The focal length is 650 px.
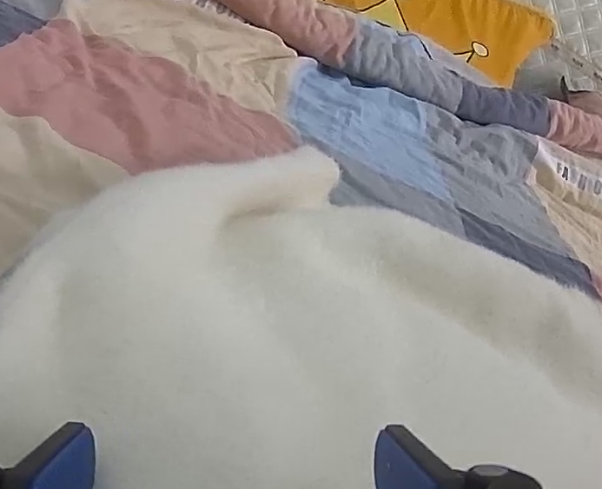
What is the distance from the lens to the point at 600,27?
1209mm

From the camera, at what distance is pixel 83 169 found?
0.374m

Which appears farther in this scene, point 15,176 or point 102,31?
point 102,31

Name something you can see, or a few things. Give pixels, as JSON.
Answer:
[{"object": "large cream fleece garment", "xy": [325, 333]}]

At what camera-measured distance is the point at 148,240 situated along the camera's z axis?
0.240 meters

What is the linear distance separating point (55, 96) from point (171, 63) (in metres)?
0.153

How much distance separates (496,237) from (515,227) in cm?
6.3

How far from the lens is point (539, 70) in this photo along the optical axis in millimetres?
1236

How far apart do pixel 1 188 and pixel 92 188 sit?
0.056 m

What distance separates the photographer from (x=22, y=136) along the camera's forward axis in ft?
1.211

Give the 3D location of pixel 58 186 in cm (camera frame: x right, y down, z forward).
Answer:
(-13.5, -3.4, 35.0)

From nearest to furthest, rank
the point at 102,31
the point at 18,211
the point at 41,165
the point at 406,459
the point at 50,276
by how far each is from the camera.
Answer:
the point at 406,459, the point at 50,276, the point at 18,211, the point at 41,165, the point at 102,31

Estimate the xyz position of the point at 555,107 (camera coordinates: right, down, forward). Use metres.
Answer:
(0.382, -0.208, 0.918)

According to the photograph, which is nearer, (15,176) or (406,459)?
(406,459)

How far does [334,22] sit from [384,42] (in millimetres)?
73

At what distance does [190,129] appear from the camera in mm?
487

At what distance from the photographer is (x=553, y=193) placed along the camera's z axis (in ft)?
2.743

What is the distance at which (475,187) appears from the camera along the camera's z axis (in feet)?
2.292
